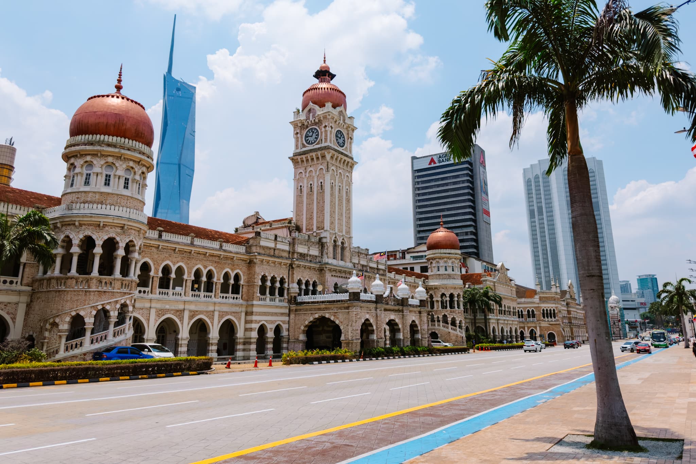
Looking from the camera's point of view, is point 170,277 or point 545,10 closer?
point 545,10

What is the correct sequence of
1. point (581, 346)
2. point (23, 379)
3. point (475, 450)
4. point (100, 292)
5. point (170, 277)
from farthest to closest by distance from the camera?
point (581, 346)
point (170, 277)
point (100, 292)
point (23, 379)
point (475, 450)

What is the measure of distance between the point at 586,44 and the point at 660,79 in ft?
4.82

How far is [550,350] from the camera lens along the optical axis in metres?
51.5

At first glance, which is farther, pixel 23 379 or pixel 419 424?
pixel 23 379

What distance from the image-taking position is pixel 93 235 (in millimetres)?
25109

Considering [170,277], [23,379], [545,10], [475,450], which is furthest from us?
[170,277]

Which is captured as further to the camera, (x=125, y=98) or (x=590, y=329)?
(x=125, y=98)

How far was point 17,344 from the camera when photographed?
894 inches

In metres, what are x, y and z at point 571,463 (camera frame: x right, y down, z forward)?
(3.03, 3.14, 6.29)

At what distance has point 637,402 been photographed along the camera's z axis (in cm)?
1226

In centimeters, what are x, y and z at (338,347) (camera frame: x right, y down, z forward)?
(-85, 1009, 4066)

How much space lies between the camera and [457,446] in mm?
7492

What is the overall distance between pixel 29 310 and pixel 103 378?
8.18 meters

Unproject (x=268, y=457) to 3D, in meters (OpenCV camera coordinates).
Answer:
(-1.22, 3.46, 7.12)

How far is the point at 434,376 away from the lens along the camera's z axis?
20.7m

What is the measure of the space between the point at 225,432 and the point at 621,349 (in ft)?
162

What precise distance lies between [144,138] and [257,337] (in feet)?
57.3

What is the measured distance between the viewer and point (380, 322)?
39.4 m

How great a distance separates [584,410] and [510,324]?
66.4 metres

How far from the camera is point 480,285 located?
226 ft

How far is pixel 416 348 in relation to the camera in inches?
1650

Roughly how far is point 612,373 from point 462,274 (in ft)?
234
